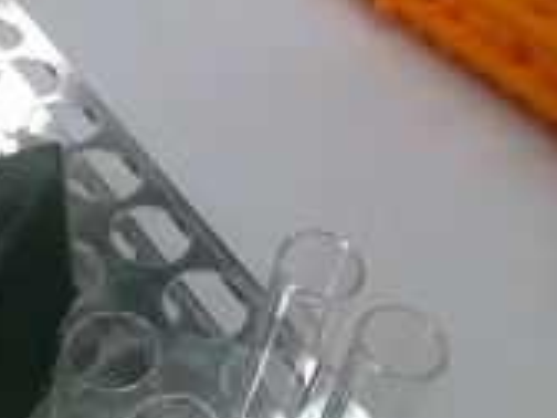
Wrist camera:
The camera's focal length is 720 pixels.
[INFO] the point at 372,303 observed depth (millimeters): 267
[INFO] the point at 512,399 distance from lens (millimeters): 249
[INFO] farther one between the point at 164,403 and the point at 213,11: point at 213,11
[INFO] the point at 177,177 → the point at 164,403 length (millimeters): 160
